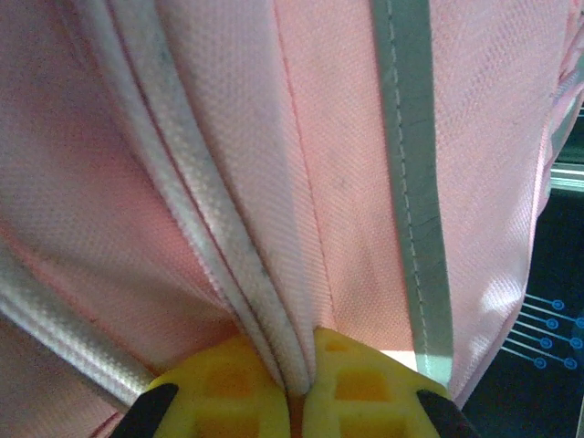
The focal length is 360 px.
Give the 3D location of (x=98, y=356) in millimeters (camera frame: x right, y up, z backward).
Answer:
(-38, -27, -69)

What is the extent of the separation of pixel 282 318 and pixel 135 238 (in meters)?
0.032

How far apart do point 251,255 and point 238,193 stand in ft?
0.039

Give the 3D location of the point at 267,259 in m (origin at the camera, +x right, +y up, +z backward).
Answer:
(-0.004, -0.008, -0.066)

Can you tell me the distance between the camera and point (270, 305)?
0.222 ft

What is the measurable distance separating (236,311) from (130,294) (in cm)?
2.3

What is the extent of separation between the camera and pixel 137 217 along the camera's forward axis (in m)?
0.065

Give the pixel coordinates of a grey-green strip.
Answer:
(406,137)

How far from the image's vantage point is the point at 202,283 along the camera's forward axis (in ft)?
0.235

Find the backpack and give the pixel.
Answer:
(227, 137)

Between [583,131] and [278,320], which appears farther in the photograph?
[583,131]

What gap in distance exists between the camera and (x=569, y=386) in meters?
0.594

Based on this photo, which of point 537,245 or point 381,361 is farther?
point 537,245

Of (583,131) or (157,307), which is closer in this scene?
(157,307)

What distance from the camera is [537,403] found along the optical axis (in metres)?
0.606

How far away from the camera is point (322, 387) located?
0.063 m

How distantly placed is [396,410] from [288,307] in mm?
25

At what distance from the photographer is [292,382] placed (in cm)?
6.6

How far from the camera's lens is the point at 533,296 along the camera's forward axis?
67.4cm
